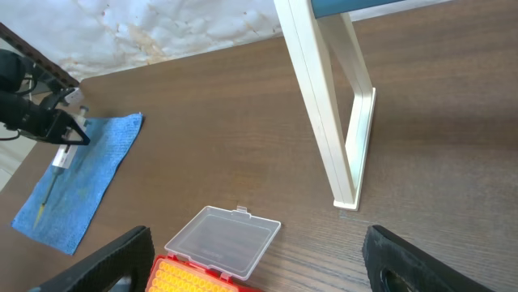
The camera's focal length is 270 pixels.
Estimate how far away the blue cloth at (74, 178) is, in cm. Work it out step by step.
Physical size ≈ 30.8 cm
Endpoints: (40, 242), (107, 118)
Size in the image = √((107 - 40)² + (242 - 118)²) = 141 px
Distance from the camera = focal length · physical size / size in the image = 270 · 30.8 / 141 = 59.0 cm
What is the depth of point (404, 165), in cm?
29.7
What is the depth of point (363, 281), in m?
0.260
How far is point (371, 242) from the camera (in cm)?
8.8
